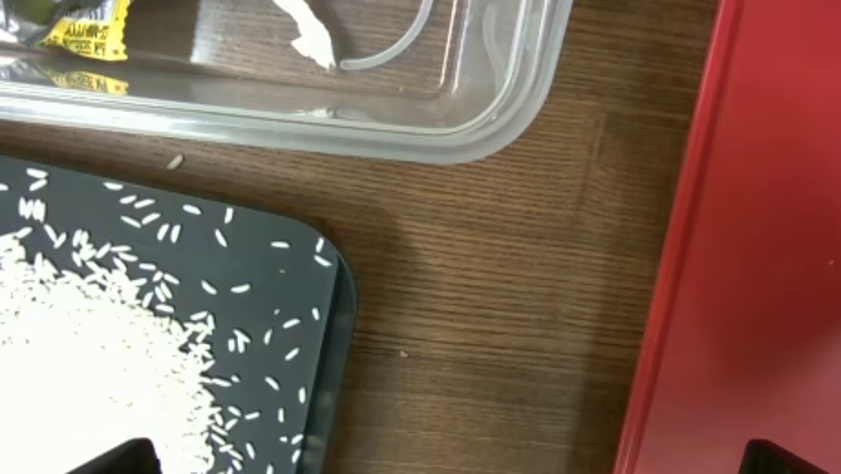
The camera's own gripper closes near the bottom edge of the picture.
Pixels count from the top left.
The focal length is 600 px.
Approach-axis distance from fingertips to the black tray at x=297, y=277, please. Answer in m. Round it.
around 0.12 m
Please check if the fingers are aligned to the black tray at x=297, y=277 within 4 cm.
no
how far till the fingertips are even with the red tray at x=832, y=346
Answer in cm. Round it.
around 13 cm
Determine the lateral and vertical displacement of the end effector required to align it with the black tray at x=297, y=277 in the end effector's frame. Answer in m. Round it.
left 0.06 m, then down 0.03 m
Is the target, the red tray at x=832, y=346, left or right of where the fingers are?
right
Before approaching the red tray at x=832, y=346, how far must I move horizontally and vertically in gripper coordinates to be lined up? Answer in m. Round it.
right 0.16 m, then down 0.07 m
